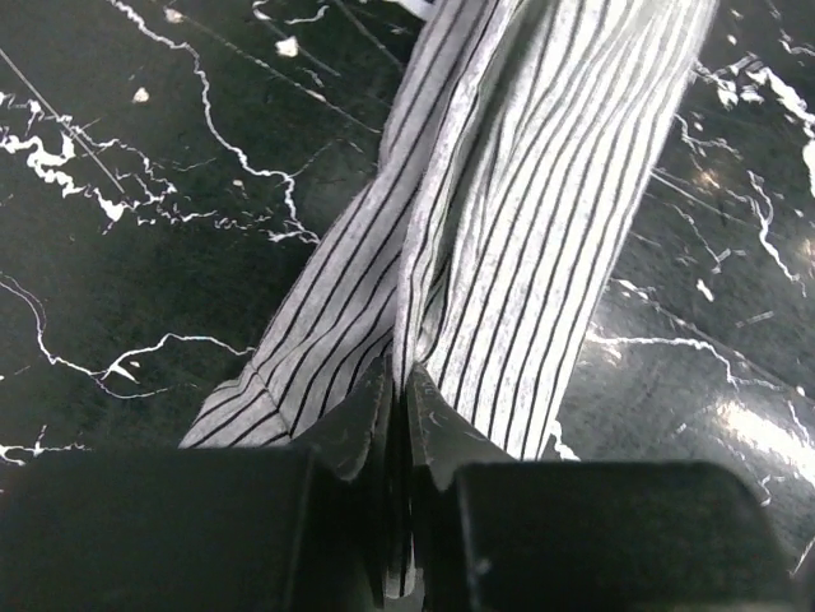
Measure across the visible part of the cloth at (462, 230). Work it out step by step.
Actual span ≈ 8.7 cm
Endpoints: (373, 178), (594, 307)
Span in pixels = sqrt((594 - 373)^2 + (307 - 178)^2) = 256 px
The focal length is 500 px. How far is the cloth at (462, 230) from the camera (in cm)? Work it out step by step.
Depth = focal length * actual span / span in pixels = 500 * 8.7 / 256 = 17.0 cm
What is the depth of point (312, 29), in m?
0.158
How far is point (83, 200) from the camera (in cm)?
15.6
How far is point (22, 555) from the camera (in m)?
0.030
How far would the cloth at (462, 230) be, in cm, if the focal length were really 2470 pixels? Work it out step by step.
Depth = focal length * actual span / span in pixels = 2470 * 8.7 / 256 = 83.9 cm
